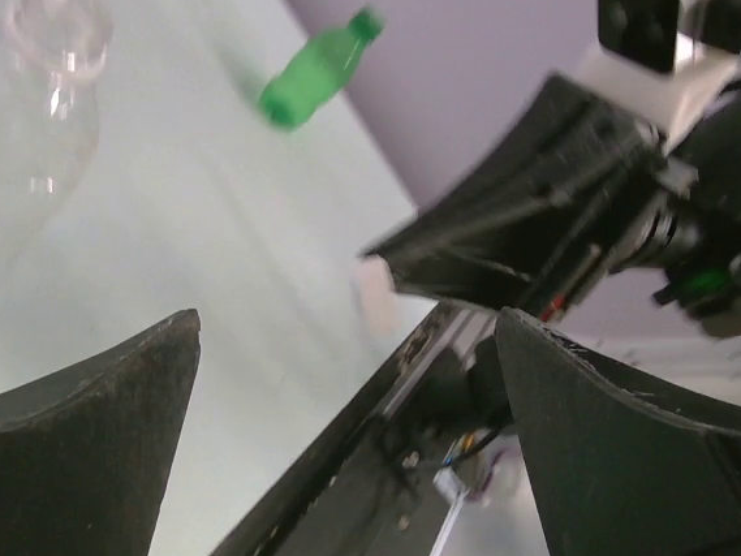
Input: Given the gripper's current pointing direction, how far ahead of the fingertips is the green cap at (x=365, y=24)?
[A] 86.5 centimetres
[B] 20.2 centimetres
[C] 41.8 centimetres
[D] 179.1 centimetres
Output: C
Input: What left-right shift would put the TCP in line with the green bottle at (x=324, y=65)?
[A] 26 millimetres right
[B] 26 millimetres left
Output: B
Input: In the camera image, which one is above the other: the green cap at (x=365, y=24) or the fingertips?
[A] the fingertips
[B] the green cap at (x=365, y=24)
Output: B
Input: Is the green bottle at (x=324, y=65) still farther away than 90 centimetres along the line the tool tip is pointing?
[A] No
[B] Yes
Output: A
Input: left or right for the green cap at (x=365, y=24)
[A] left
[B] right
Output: B
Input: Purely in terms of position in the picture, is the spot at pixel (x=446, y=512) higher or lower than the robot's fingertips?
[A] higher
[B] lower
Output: B
